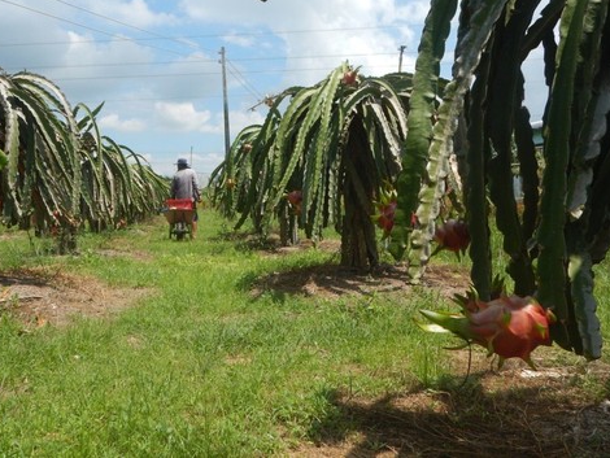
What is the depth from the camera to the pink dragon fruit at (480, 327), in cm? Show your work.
Edge pixels: (417, 321), (553, 321)
True size across the line of sight ≈ 30.0 cm
Apparent size = 553 - 417 = 136 px
Focal length ≈ 650 px
Depth = focal length · true size / apparent size = 650 · 30.0 / 136 = 143.4 cm
